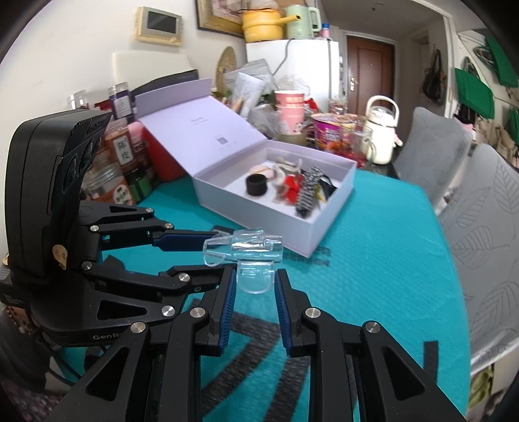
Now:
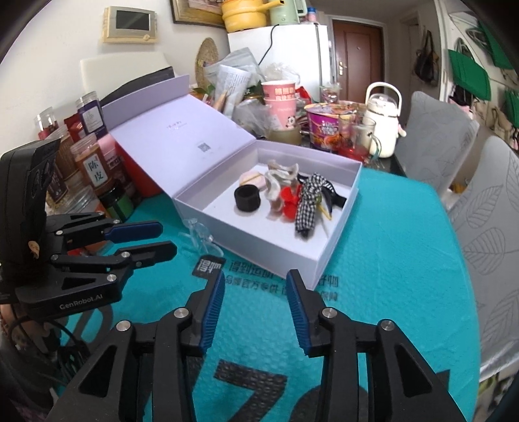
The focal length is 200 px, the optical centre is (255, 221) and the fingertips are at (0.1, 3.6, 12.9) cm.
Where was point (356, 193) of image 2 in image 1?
[351, 188]
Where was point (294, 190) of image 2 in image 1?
[296, 180]
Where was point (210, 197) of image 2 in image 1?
[225, 182]
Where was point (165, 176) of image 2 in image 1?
[187, 160]
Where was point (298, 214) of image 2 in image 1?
[299, 197]
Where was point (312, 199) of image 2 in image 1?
[311, 186]
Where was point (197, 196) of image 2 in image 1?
[214, 178]
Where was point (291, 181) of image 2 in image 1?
[295, 173]
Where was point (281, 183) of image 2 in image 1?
[286, 173]
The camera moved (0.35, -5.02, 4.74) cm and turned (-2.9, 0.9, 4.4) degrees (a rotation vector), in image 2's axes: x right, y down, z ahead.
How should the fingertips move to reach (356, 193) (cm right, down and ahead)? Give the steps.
Match in image 1: (351, 188)
Lens distortion: too large to triangulate
Depth ≈ 30.9 cm
Right of the camera ≈ 17.4 cm
Down from the camera ≈ -4.8 cm
From the fingertips = (right, down, depth) - fingertips = (17.4, -4.8, 30.9) - (0.1, 3.6, 12.9) = (17.3, -8.4, 18.0) cm
Would closing now pinch that exact spot? no
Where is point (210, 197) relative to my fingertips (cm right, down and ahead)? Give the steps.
Match in image 1: (225, 182)
Lens distortion: small
With the camera's turn undone = (225, 182) rotated by (2.9, -0.9, -4.4) degrees = (218, 174)
Disparity in y = 174 - 197 = -23 px
Pixels from centre = 174 - 221 = -47 px
Depth = (focal length × move down - pixels from centre × move ahead) / disparity = (200 × (-5.02) - (-47) × 4.74) / (-23) = (-1004 - (-222.78)) / (-23) = -781.22 / (-23) = 34.0 cm
Right of the camera = (x - centre x) × depth / focal length = (210 - 255) × 34.0 / 200 = -7.7 cm
Down from the camera = (y - centre y) × depth / focal length = (197 - 221) × 34.0 / 200 = -4.1 cm
From the fingertips = (right, down, depth) - fingertips = (-7.7, -4.1, 34.0) - (0.1, 3.6, 12.9) = (-7.8, -7.7, 21.1) cm
Would closing now pinch that exact spot? no
